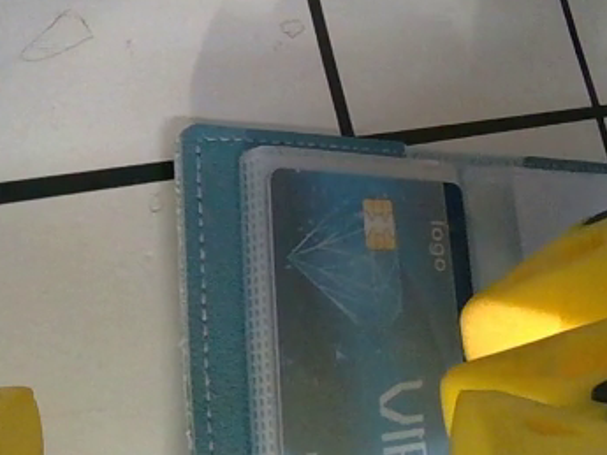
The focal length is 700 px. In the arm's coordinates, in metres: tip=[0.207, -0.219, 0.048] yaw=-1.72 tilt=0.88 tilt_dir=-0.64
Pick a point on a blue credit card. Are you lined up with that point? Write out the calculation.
Blue credit card: pixel (372, 276)
Spot straight below the gripper: (135, 411)
Gap right in the image ≈ 0.048 m
Gap up in the image ≈ 0.026 m
Image right, in the arm's axes = (cos(yaw), sin(yaw)) = (cos(-1.72), sin(-1.72)) = (-0.149, -0.989)
Image up, in the arm's axes = (-sin(yaw), cos(yaw)) = (0.989, -0.149)
Move = gap right × image right + gap up × image up = 0.048 × (-0.149, -0.989) + 0.026 × (0.989, -0.149) = (0.019, -0.051) m
Goal = tip + move = (0.207, -0.219) + (0.019, -0.051) = (0.226, -0.270) m
Length of the move = √(0.019² + (-0.051)²) = 0.054 m
Lined up (within 0.02 m)? 0.054 ≥ 0.02, so no
